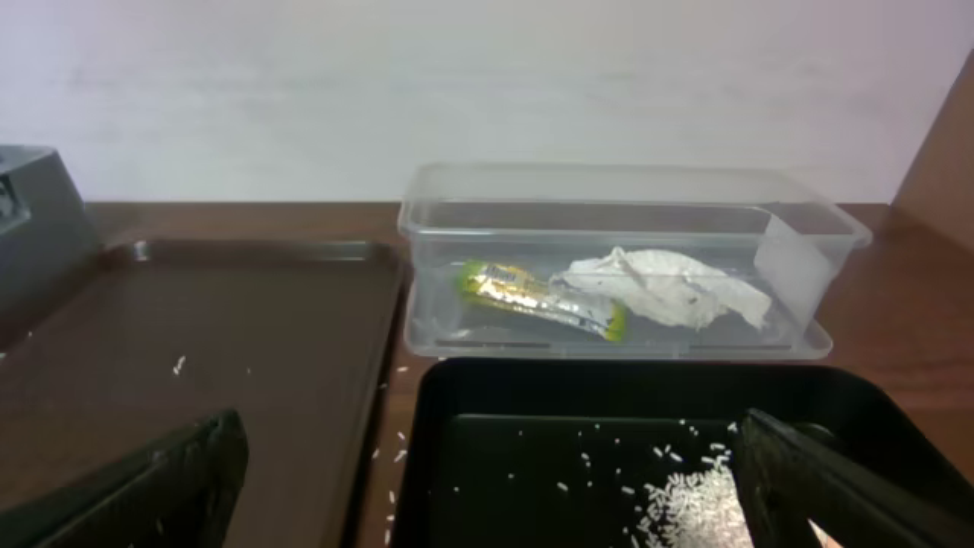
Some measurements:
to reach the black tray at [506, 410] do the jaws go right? yes
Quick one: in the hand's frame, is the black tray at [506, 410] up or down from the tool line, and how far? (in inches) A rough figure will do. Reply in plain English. The TCP, moving up or down in the tool frame to center on the black tray at [506, 410], needs to go 6in down.
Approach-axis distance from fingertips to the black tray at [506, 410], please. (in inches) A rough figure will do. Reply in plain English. Ignoring sideways offset, the black tray at [506, 410] is ahead of the fingertips along the gripper's axis by 7in.
